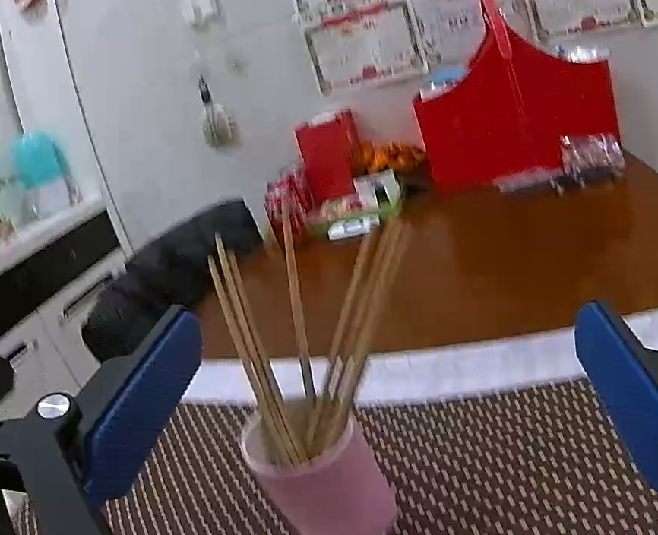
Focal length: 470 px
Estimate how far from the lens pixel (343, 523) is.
29.8 cm
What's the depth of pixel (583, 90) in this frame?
76.9 cm
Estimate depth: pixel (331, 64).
108.2 cm
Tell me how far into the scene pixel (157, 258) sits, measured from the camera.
88.7 cm
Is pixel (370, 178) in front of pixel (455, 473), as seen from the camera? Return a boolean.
false
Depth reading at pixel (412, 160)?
102.1 cm
